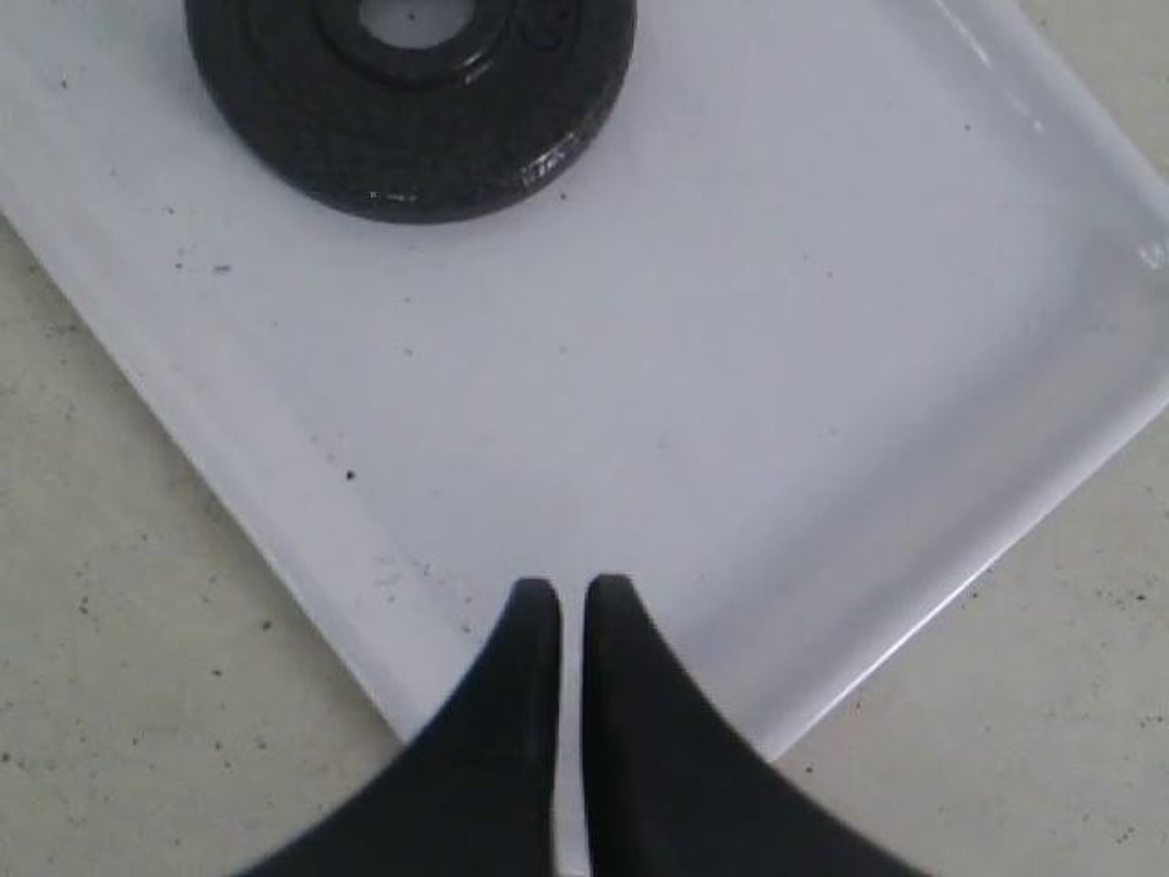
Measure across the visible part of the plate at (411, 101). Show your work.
Actual size ≈ 8.0 cm
Edge pixels: (220, 111), (610, 111)
Apparent size = 610 - 220 = 390 px
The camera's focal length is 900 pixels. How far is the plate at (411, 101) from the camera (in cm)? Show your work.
Depth = focal length · actual size / apparent size = 900 · 8.0 / 390 = 18.5 cm
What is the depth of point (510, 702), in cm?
8.5
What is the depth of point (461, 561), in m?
0.184
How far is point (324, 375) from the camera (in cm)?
18.7
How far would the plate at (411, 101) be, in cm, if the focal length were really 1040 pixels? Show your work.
Depth = focal length · actual size / apparent size = 1040 · 8.0 / 390 = 21.3 cm
